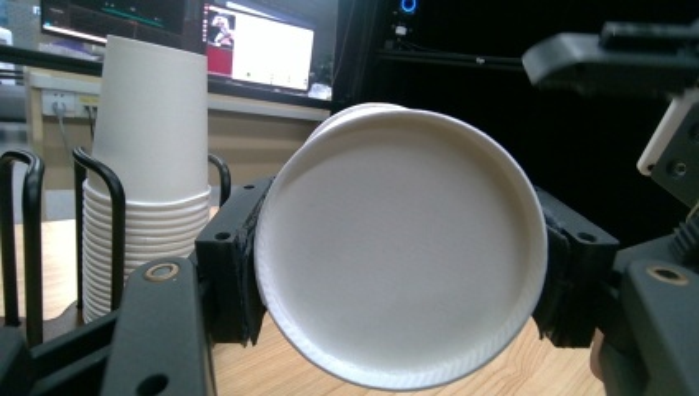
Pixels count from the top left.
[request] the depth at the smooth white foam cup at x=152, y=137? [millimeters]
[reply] 204 millimeters.
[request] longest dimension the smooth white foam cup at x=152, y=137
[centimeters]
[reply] 8.8 centimeters.
